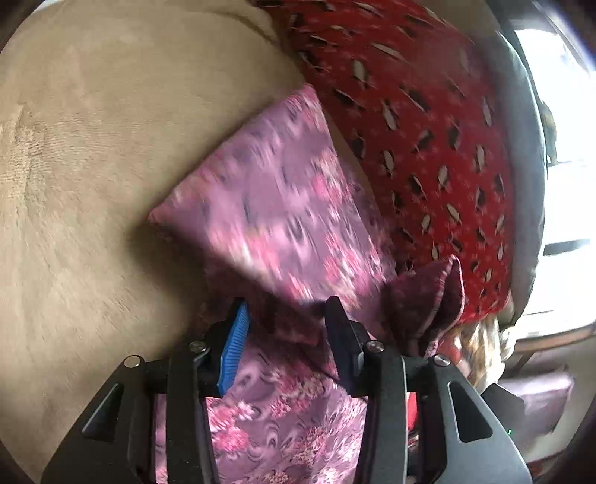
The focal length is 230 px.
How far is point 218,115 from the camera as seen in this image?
0.139 meters

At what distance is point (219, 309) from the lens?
124 mm

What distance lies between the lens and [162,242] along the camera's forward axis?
0.360 ft

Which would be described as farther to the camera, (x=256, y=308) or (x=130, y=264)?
(x=256, y=308)

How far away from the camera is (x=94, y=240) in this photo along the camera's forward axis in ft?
0.267

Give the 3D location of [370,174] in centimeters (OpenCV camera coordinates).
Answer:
(14.7, -12.8, 38.8)

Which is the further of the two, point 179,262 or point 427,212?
point 427,212

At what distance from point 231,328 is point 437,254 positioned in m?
0.495

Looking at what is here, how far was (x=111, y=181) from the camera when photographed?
8.8 cm

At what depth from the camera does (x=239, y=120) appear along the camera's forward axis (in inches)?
6.02

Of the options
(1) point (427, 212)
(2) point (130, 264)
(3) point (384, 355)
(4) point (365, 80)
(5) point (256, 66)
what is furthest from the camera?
(1) point (427, 212)

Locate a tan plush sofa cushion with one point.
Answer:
[93, 168]

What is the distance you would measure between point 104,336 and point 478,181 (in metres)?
0.495

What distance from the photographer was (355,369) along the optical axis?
72 millimetres

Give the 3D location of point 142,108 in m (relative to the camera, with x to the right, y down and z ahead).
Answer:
(-0.088, -0.082, 0.098)

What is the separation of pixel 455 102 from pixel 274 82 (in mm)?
273

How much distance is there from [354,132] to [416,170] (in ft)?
0.413

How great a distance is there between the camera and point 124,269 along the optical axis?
0.093 meters
